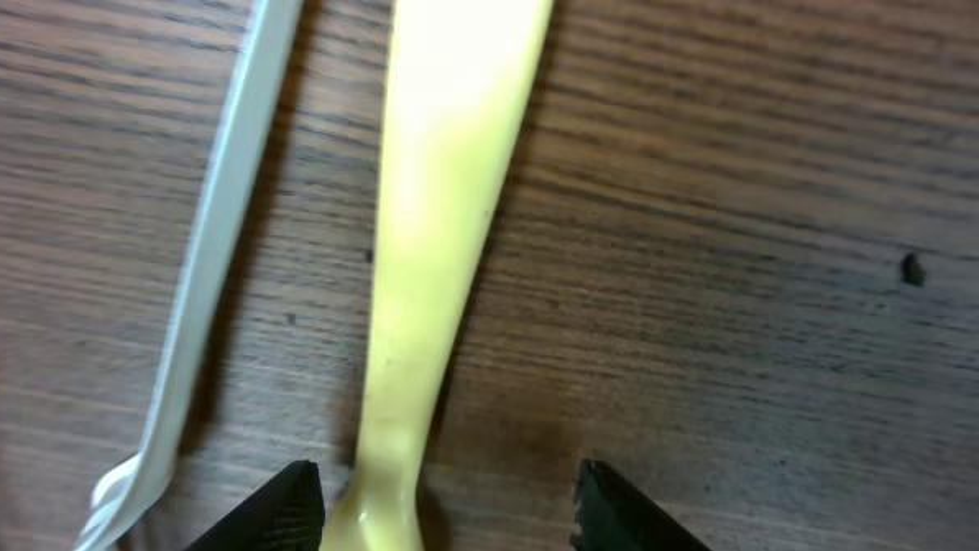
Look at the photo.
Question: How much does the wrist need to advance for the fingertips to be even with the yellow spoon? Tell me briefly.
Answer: 1.7 centimeters ahead.

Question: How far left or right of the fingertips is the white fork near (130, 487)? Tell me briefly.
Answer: I'd say 6.5 centimeters to the left.

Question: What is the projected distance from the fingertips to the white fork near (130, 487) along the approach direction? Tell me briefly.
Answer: Approx. 0.8 centimeters.

